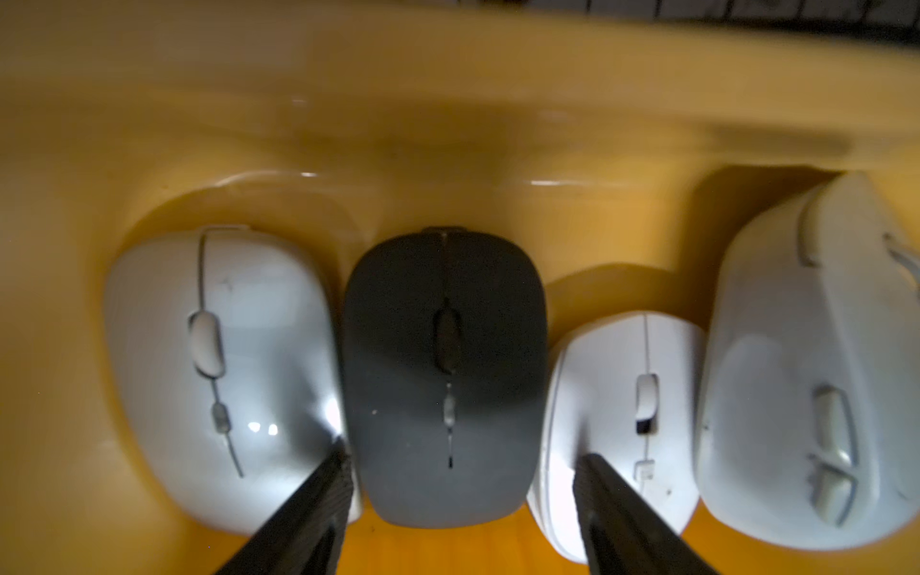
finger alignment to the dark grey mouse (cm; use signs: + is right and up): (0, 3)
